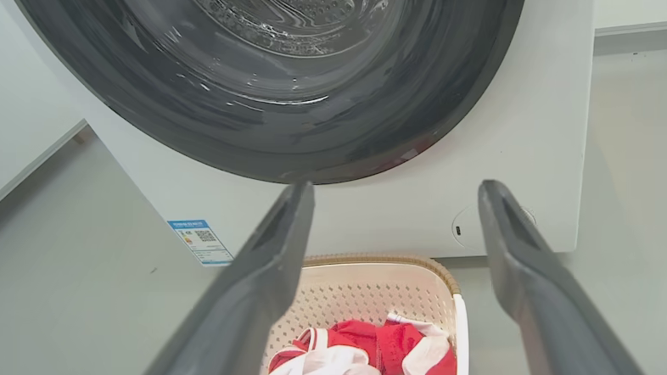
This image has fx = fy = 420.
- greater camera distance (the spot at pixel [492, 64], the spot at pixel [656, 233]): The spot at pixel [656, 233]
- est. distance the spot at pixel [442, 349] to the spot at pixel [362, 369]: 9 centimetres
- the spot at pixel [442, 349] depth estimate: 46 centimetres
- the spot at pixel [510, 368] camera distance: 46 centimetres
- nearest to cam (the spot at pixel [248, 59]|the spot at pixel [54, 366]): The spot at pixel [248, 59]
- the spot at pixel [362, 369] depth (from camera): 46 centimetres
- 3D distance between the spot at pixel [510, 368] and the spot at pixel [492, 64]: 35 centimetres
